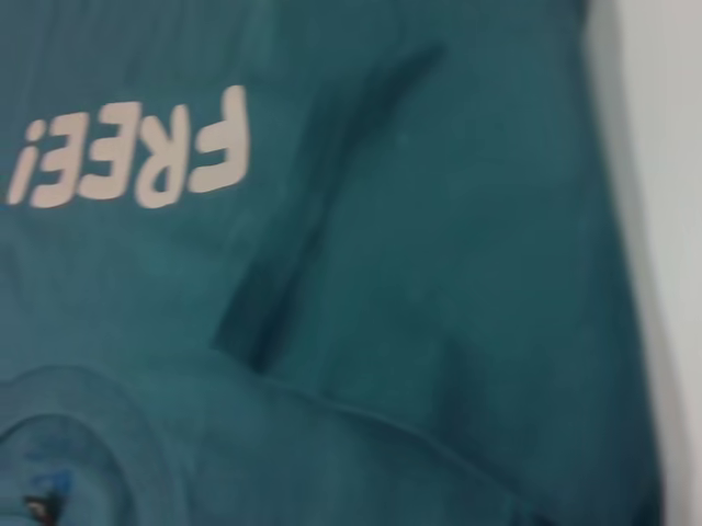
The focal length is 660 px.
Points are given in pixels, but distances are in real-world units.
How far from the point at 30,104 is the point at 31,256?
101 millimetres

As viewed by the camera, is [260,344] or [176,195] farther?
[176,195]

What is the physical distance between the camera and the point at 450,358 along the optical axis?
22.6cm

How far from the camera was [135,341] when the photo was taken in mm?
309

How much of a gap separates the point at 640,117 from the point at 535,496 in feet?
0.406

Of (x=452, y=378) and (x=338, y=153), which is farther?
(x=338, y=153)

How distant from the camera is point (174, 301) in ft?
0.993

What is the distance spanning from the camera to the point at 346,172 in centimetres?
26.8

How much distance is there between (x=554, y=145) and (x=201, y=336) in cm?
16.5

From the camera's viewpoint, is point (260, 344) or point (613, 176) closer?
point (613, 176)

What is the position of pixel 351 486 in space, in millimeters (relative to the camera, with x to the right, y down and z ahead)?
(-2, 78, 235)

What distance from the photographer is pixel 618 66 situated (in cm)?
22.3

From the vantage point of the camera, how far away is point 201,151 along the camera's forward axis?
1.039ft

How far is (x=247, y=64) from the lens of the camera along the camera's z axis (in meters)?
0.313

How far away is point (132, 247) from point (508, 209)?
19.0cm

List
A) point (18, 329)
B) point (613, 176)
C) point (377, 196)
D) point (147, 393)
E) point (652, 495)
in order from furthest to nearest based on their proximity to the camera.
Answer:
point (18, 329) > point (147, 393) > point (377, 196) > point (613, 176) > point (652, 495)

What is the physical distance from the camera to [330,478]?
0.789 feet

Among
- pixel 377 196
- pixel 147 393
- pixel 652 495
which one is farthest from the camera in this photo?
pixel 147 393

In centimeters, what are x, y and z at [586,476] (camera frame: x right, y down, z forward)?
(6.7, 6.2, 19.6)

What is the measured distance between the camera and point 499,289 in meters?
0.223

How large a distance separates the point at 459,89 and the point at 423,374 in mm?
106

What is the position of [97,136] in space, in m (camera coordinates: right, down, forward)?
(-0.141, -0.070, 0.362)
